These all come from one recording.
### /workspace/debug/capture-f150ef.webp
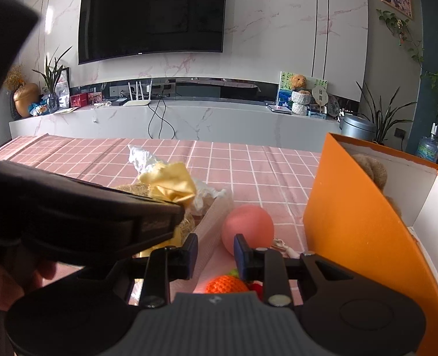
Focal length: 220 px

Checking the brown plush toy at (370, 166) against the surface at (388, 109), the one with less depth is the brown plush toy at (370, 166).
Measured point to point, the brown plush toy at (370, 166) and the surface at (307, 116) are 1.44 m apart.
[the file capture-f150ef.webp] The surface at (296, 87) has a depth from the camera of 1.41 m.
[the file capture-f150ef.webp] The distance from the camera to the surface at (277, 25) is 1.28 m.
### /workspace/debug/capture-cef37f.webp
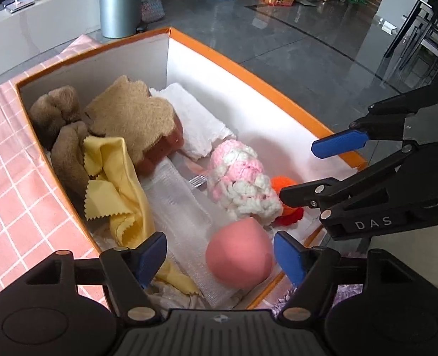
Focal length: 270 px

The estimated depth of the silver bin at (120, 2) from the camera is 1.11 m.
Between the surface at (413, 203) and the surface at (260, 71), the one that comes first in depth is the surface at (413, 203).
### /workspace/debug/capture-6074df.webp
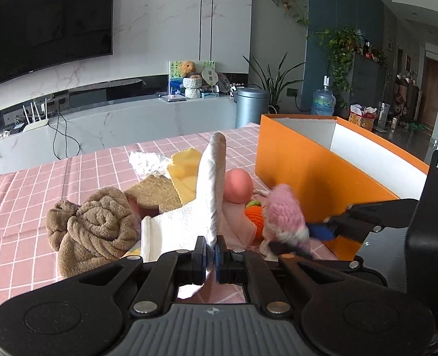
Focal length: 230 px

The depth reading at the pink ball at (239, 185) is 0.32 m.
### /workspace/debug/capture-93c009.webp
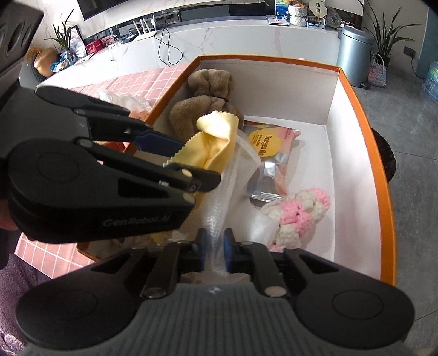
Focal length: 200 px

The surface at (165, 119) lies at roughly 0.21 m from the camera.
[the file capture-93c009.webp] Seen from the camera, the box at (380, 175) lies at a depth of 0.12 m.
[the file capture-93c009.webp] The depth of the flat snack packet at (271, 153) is 0.24 m.
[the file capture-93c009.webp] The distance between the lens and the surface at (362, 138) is 0.15 m.
